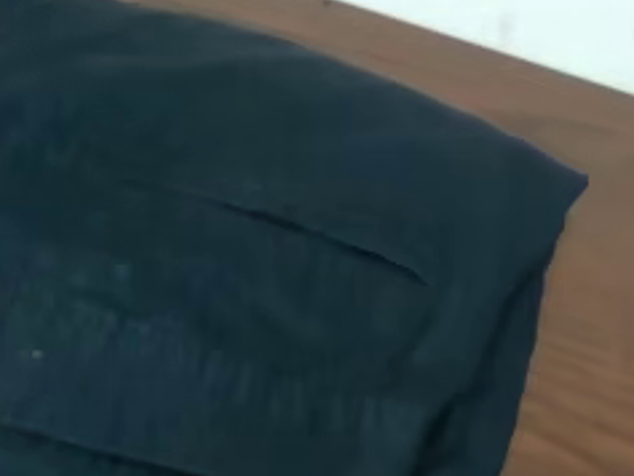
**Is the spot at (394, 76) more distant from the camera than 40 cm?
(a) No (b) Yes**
(b)

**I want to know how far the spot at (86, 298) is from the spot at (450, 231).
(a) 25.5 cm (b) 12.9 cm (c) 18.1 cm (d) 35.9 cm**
(b)

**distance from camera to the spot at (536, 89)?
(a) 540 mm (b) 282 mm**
(a)

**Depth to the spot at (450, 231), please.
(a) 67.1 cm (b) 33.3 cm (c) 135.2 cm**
(b)

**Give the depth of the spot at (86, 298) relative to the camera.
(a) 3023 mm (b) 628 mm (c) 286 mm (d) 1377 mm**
(c)

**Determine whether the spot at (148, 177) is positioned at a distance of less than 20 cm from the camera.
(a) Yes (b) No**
(b)

